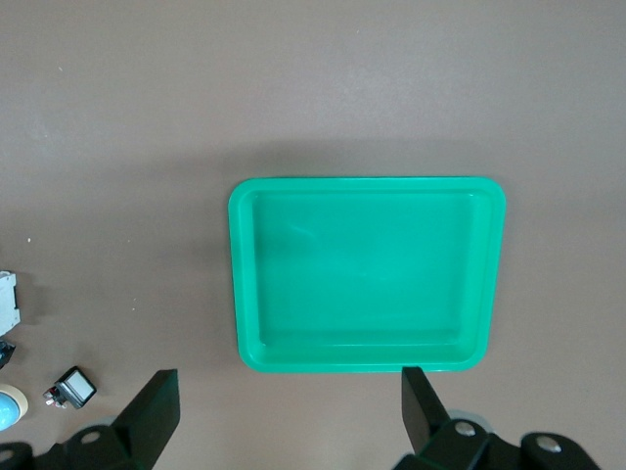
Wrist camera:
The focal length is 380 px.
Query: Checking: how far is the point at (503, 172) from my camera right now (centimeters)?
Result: 46.5
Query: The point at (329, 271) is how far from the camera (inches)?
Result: 19.8
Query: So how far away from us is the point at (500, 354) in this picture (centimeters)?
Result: 53.7
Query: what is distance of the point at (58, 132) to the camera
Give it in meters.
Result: 0.453
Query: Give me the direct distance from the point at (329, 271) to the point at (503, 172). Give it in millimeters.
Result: 251
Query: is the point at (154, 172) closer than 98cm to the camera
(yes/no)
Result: Yes.
